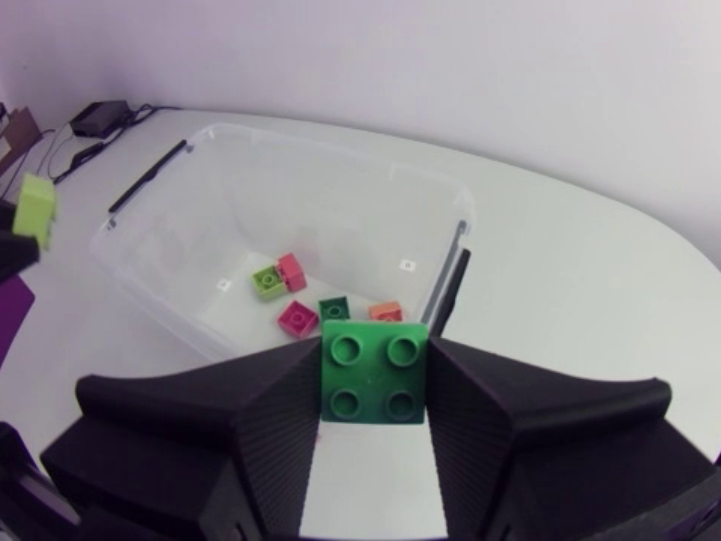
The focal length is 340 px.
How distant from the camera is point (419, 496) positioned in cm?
26.8

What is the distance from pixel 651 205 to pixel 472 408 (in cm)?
67.3

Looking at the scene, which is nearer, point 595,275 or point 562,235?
point 595,275

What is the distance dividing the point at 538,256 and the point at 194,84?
0.786m

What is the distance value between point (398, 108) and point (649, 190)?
0.487 meters

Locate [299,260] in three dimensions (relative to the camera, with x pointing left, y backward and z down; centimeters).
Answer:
(7.3, -40.4, -1.1)

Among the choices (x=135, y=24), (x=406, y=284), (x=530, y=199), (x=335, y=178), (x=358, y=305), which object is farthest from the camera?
(x=135, y=24)

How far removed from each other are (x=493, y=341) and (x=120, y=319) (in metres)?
0.479

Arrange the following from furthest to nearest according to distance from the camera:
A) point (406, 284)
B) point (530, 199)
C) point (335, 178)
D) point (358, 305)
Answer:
point (530, 199)
point (358, 305)
point (406, 284)
point (335, 178)

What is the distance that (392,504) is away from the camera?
0.266 metres

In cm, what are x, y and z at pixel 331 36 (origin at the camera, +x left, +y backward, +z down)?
(5.4, -46.9, -38.5)

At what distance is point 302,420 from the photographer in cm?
7.6

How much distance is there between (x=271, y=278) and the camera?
39.2 centimetres

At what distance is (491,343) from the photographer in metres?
0.354

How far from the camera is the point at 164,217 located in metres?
0.300

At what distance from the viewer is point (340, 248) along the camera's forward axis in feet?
1.156

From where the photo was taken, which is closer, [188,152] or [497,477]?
[497,477]

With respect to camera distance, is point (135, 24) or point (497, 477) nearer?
point (497, 477)

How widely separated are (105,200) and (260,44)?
0.428m

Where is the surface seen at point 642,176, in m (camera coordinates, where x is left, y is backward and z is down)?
(-0.490, -0.430, -0.158)

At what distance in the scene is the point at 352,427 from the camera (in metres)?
0.312

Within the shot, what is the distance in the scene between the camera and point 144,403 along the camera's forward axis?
4.0cm

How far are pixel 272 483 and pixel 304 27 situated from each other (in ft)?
2.014
